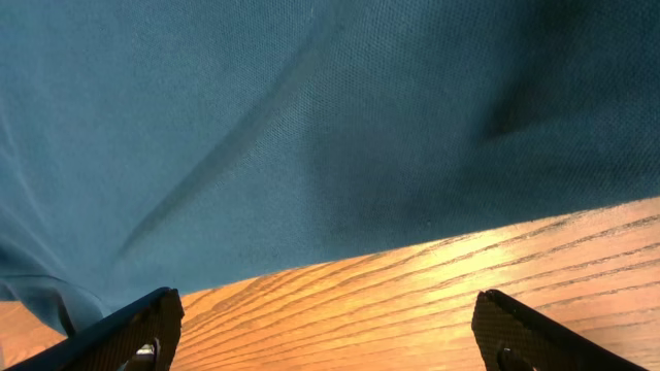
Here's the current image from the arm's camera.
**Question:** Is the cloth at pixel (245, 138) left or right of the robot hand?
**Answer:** Left.

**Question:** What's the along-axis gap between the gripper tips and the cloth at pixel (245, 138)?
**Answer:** About 8.5 cm.

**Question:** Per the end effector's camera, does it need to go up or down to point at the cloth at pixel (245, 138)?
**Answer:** Up.

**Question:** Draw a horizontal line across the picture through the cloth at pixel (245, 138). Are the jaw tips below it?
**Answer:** Yes.

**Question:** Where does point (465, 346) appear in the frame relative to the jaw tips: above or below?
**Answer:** Below.

